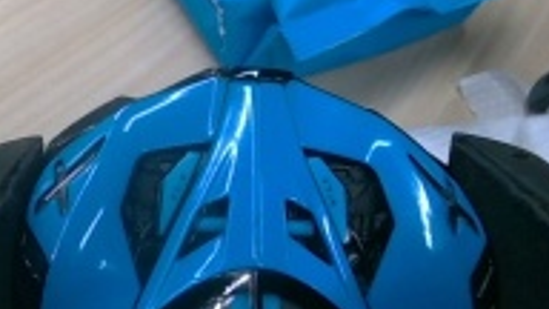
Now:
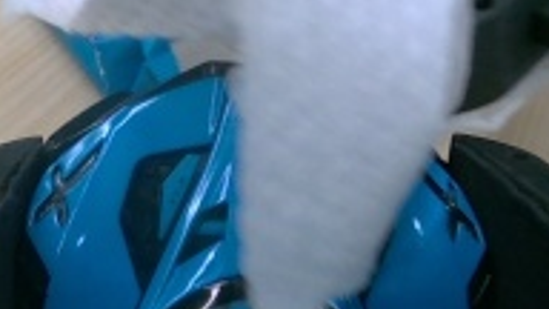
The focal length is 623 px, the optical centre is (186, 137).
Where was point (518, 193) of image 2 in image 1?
on the gripper
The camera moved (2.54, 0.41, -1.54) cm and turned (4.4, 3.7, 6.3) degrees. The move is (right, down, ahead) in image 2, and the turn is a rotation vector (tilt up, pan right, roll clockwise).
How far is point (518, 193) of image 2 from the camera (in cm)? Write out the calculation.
In image 1: it moves with the camera, so can't triangulate
Estimated depth ≈ 7.8 cm
